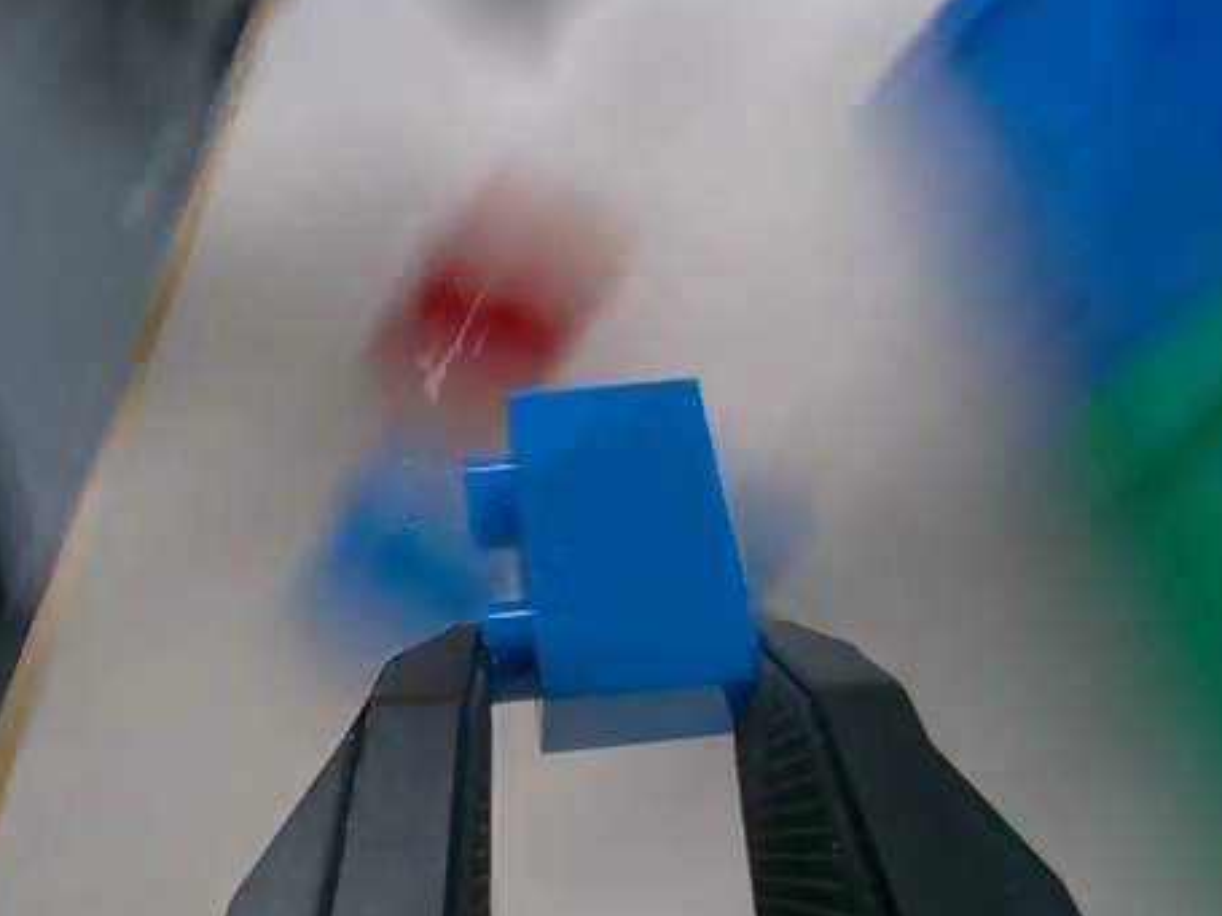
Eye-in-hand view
Length of the blue block at x=632, y=632 (longest side) in cm? Around 3.3 cm, longest side.
Could you tell me the width of the blue block at x=632, y=632 in cm? It's about 1.9 cm across.
Give the depth of the blue block at x=632, y=632 relative to the camera. (in cm) About 9.3 cm from the camera.
